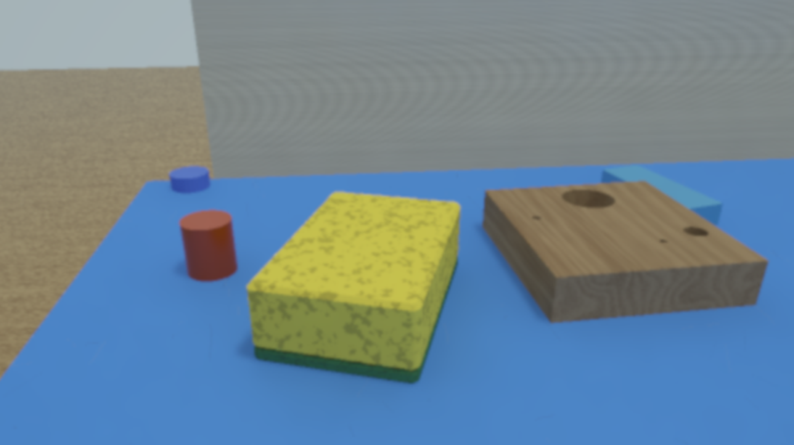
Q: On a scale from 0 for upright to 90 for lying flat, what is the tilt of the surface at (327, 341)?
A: 0°
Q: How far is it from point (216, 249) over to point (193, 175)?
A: 0.143 metres
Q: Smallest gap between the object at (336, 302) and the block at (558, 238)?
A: 0.028 metres
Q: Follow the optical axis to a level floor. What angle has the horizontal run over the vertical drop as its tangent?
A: 67°
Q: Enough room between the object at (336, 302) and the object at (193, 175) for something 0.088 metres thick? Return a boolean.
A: True
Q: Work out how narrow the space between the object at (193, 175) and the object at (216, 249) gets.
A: 0.112 metres
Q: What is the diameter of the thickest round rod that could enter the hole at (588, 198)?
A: 0.030 metres
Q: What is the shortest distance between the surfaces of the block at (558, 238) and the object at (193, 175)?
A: 0.202 metres
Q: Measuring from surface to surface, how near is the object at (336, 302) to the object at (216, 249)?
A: 0.043 metres
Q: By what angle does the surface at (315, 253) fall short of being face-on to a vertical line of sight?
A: 0°
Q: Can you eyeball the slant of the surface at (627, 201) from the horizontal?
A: 0°
